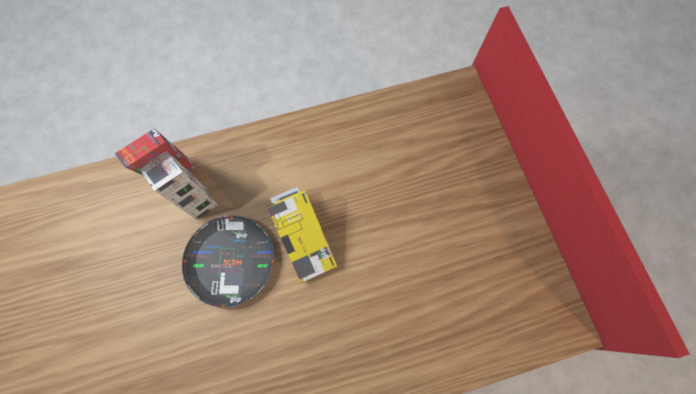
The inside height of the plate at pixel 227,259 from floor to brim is 1.8cm.
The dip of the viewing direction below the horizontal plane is 72 deg.
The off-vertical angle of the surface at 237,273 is 90 deg.
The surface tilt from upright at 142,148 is 74 deg.
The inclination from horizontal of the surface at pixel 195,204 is 90 deg.
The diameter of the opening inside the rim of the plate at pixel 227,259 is 18.2cm.
